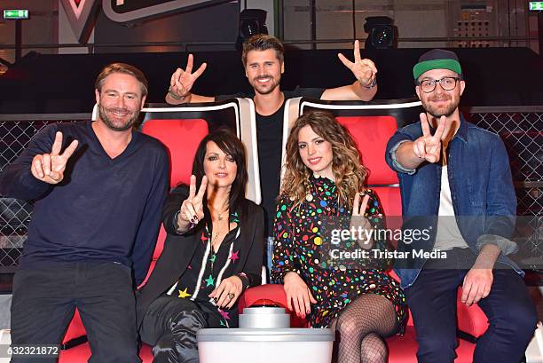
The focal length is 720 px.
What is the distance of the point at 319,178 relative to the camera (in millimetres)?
2502

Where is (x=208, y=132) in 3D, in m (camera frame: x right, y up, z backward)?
(-0.23, 0.18, -2.69)

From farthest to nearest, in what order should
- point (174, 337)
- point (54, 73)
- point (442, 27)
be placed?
point (442, 27), point (54, 73), point (174, 337)

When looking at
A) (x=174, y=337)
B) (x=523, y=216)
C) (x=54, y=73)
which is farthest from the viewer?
(x=54, y=73)

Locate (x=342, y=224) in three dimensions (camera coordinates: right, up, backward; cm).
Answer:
(24, -14, -240)

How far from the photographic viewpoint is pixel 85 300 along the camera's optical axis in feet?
7.25

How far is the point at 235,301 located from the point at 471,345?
72 centimetres

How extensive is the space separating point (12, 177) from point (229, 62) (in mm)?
4617

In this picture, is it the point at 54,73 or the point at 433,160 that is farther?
the point at 54,73

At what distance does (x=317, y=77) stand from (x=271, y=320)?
16.3 feet

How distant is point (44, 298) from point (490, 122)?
4008 millimetres

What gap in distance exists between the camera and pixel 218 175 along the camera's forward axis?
2.47 metres

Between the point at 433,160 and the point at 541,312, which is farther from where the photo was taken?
the point at 541,312

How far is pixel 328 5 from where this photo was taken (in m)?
8.49

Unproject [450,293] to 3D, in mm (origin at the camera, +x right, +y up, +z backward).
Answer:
(552, -345, -2234)

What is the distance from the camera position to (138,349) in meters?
2.22

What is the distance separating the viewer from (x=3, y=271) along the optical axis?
3.41 metres

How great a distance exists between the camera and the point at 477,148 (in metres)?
2.47

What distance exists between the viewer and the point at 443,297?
7.27ft

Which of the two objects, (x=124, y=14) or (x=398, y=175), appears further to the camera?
(x=124, y=14)

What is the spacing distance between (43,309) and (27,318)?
55 millimetres

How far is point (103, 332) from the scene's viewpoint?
2148 mm

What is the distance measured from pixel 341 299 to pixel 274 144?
83cm
